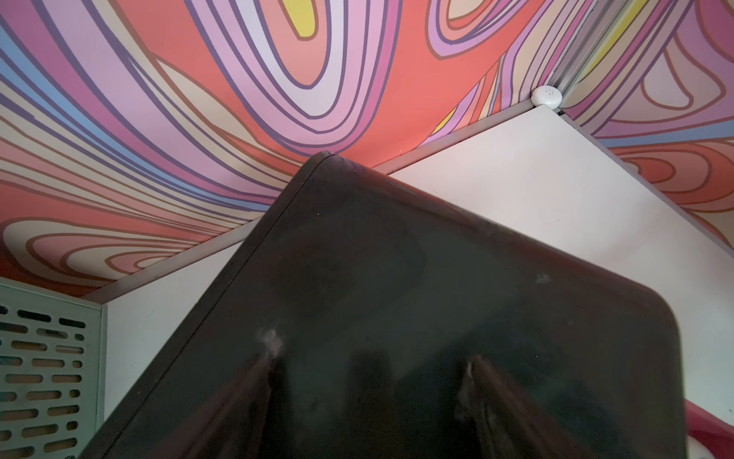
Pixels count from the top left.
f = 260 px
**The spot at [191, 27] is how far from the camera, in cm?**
19.6 centimetres

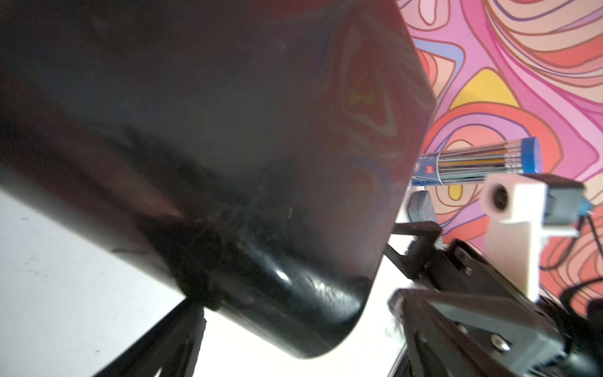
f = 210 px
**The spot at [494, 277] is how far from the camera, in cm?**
17.3 centimetres

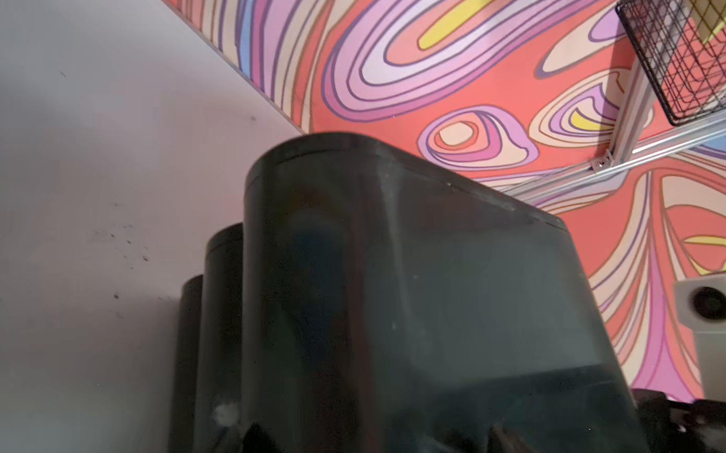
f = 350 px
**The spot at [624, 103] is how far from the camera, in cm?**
59.9 centimetres

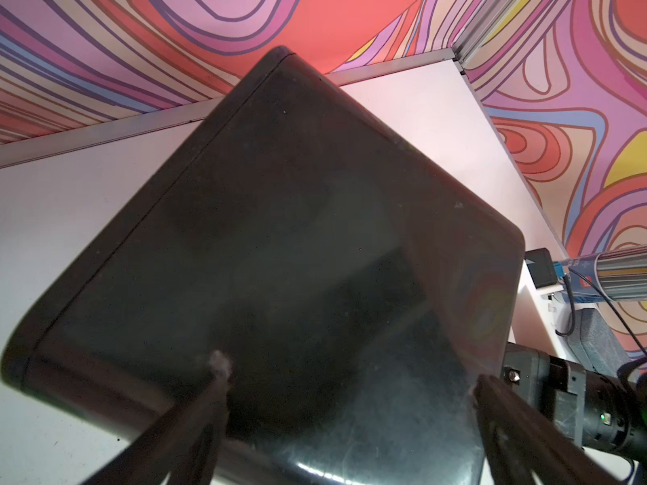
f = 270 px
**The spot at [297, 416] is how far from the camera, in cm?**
10.1 centimetres

